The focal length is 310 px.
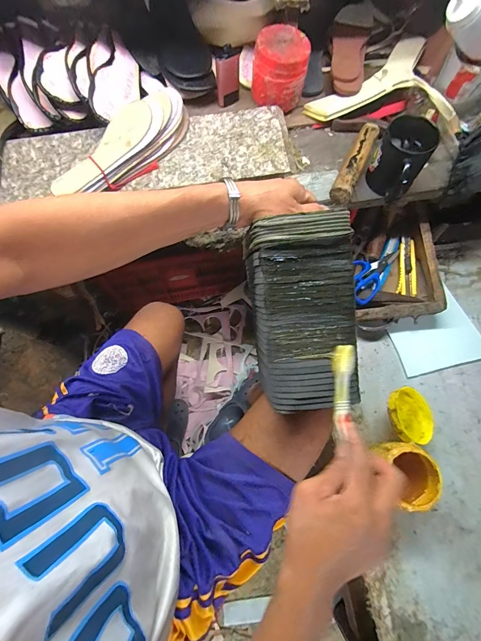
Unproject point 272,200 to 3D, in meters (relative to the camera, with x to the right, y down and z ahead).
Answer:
(0.037, -0.139, 0.362)

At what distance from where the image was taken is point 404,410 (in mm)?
540

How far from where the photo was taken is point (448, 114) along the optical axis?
55.0cm

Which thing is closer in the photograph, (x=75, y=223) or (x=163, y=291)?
(x=75, y=223)

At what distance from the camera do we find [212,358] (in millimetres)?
1079

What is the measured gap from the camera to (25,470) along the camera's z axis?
28.7 centimetres

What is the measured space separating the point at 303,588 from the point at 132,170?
0.614 metres

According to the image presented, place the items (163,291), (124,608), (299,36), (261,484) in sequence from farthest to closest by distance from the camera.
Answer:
(163,291) → (299,36) → (261,484) → (124,608)

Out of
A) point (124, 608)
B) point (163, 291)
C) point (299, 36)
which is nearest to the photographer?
point (124, 608)

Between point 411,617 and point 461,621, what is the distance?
0.079m

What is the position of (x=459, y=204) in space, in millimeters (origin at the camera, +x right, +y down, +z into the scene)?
(524, -277, 751)

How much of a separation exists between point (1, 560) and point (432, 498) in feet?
1.733

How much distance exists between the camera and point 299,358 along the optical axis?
36.5 centimetres

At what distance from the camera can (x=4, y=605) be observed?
0.648ft

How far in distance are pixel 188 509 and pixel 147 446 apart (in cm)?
12.0

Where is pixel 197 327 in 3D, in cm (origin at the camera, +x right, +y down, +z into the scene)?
(-15.6, 2.5, 113.0)

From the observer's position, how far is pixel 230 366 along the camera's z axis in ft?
3.497

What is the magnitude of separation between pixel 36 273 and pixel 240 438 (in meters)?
0.325

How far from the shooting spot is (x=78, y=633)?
0.240 m

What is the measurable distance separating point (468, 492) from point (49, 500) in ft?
2.137

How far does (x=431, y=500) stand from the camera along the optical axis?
470mm

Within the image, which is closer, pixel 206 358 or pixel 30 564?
pixel 30 564

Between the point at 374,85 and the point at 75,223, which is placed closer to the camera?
the point at 75,223
